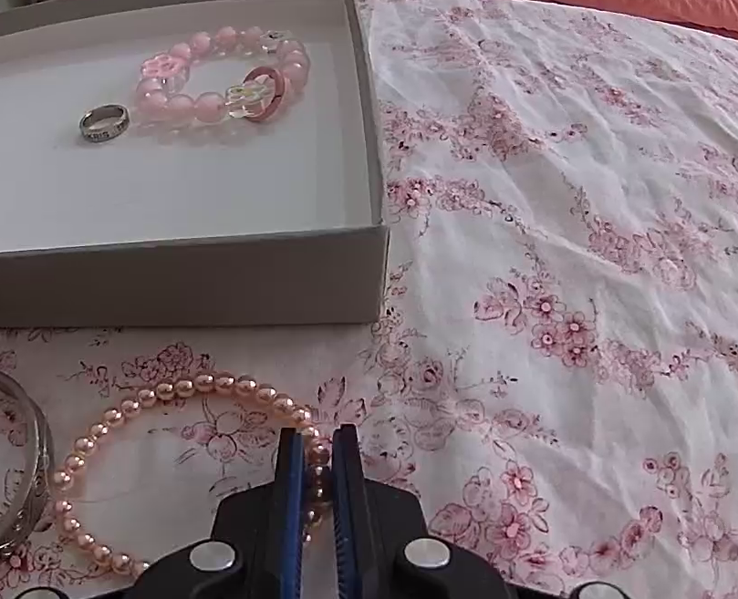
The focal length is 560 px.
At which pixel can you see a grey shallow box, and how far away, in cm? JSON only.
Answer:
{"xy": [46, 289], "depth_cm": 13.0}

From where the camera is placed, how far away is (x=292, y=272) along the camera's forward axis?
0.13 metres

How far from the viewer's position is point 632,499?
12.2cm

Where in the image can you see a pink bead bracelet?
(221,79)

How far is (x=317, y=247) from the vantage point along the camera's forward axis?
127 mm

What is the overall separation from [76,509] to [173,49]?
211mm

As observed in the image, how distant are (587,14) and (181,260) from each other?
0.33 metres

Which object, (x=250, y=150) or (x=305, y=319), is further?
(x=250, y=150)

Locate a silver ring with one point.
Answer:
(106,123)

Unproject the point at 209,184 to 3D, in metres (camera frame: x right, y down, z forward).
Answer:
(-0.055, -0.040, 0.188)

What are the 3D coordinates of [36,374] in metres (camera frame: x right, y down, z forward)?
(-0.093, 0.021, 0.138)

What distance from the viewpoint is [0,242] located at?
169 millimetres

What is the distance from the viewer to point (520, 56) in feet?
0.88

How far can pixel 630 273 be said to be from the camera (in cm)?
17.0

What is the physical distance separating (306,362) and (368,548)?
73 mm

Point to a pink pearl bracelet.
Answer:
(173, 396)

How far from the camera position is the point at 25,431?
0.413ft

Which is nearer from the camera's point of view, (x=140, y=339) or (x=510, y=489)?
(x=510, y=489)

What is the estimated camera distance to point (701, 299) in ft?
0.54

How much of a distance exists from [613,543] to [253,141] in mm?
179

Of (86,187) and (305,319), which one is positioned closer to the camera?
(305,319)
